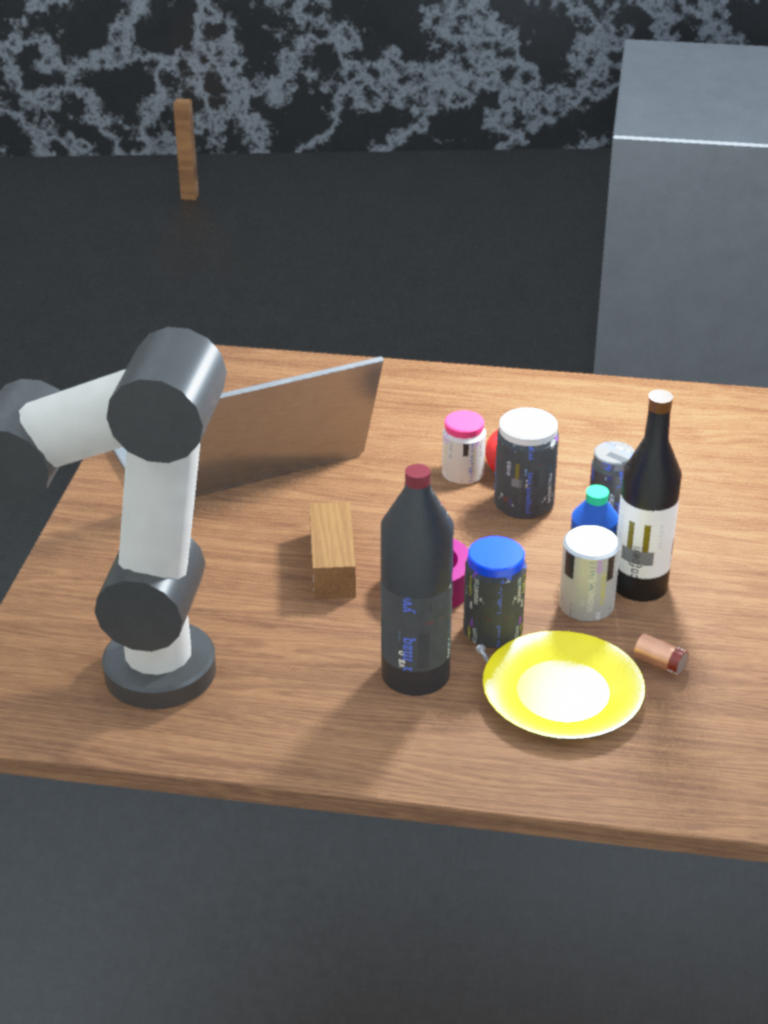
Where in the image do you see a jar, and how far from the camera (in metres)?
(526,463), 2.284 metres

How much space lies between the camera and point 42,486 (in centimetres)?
191.9

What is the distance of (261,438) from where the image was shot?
234.2 cm

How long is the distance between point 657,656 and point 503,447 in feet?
1.315

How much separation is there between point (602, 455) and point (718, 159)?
1274mm

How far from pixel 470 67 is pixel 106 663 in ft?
12.421

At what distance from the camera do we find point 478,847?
9.634 feet

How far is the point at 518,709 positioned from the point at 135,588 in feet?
1.613

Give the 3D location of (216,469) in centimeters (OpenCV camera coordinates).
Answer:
(-24.4, -6.2, 236.0)

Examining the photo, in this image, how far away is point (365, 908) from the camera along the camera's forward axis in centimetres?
282.1

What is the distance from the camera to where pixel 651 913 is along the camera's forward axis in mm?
2810

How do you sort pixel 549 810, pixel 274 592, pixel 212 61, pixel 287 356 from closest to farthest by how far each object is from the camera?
pixel 549 810, pixel 274 592, pixel 287 356, pixel 212 61

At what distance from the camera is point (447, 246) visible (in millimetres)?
4938

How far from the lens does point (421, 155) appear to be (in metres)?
5.507

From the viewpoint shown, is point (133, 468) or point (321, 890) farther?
point (321, 890)

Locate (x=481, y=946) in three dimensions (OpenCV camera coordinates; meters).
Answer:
(0.166, 0.738, 2.753)

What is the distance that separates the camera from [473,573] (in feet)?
6.742

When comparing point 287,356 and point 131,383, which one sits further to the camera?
point 287,356
